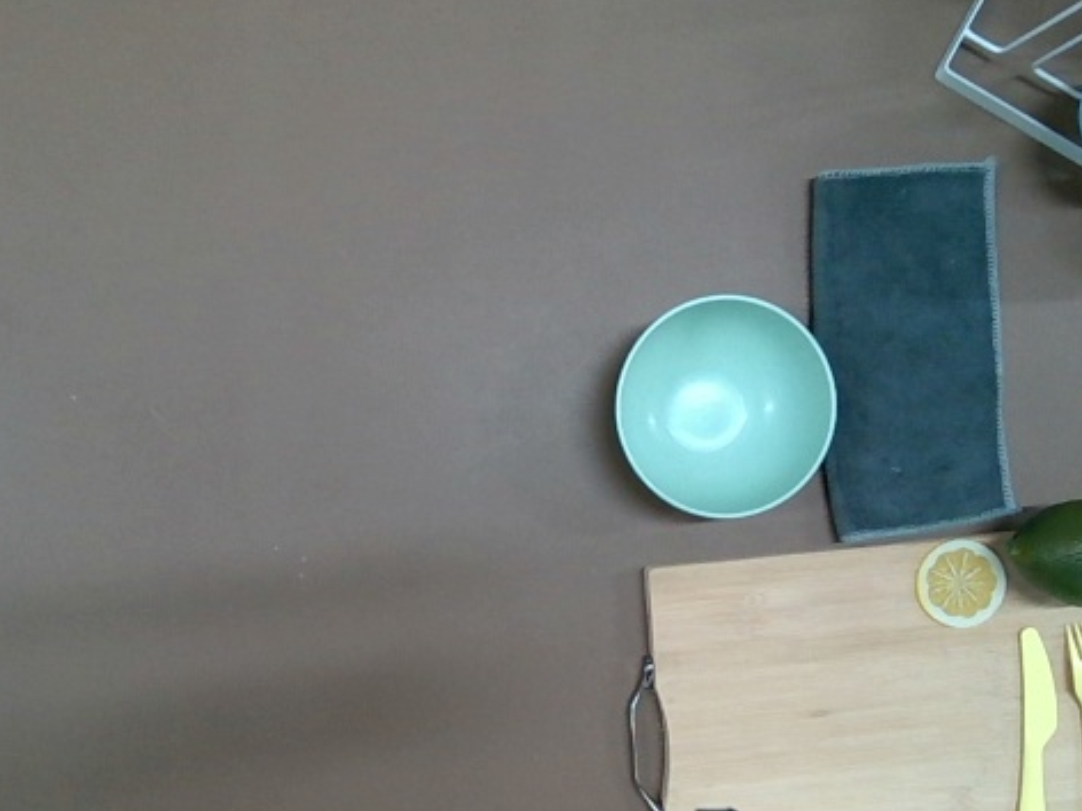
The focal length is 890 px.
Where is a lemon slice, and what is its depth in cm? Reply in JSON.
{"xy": [961, 583], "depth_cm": 57.6}
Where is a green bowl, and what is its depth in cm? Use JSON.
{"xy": [727, 404], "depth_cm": 57.2}
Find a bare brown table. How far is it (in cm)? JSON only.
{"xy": [214, 408], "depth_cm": 57.5}
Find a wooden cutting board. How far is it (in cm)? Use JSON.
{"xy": [830, 706], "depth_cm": 57.9}
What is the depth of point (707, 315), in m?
0.543
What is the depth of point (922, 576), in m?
0.576
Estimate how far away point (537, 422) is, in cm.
58.0
